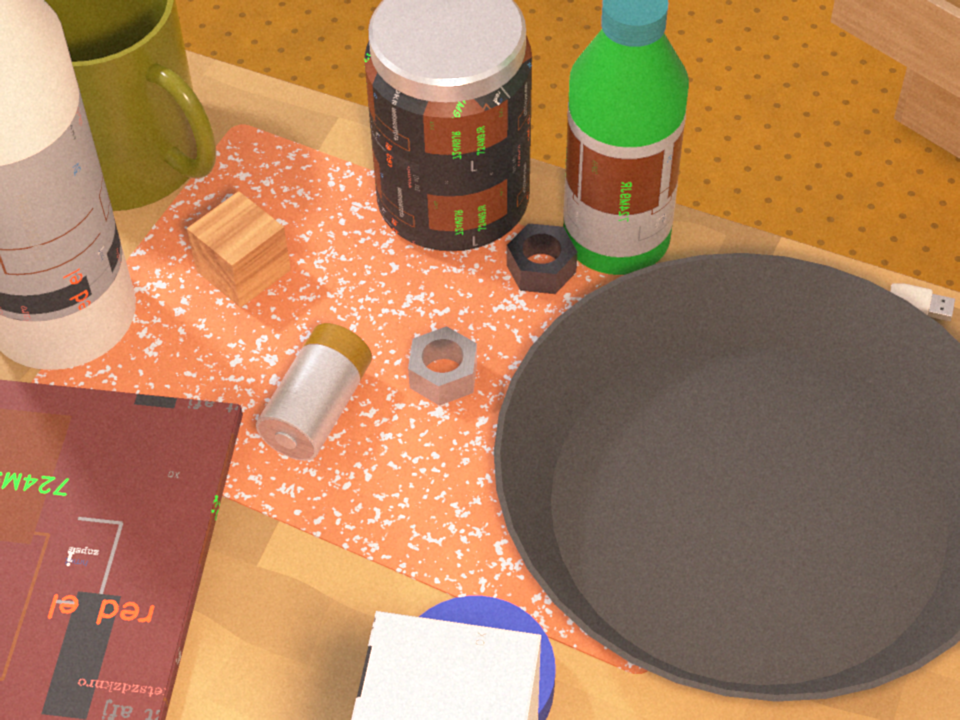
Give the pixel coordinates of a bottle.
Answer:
[624,140]

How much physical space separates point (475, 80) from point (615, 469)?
0.644ft

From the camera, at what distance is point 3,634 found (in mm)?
784

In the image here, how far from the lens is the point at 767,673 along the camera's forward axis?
774 millimetres

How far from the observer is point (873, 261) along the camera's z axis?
2135mm

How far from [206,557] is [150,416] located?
81 millimetres

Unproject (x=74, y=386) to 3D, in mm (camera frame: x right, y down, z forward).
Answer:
(-203, 13, 875)

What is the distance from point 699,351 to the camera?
87.9 centimetres

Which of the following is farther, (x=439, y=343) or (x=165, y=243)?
(x=165, y=243)

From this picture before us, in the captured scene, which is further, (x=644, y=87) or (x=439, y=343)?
(x=439, y=343)

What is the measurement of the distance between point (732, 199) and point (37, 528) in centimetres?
150.3

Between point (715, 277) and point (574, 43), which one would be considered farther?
point (574, 43)

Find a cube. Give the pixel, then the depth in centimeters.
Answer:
(239, 249), 88.1 centimeters

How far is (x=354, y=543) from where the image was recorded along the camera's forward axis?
0.820 m

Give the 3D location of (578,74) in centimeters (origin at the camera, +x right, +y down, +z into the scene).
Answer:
(4.7, -13.6, 83.1)

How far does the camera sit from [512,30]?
2.761ft

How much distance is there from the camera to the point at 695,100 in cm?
229.9

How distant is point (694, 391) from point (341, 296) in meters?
0.189

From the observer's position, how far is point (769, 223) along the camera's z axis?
217.3 cm
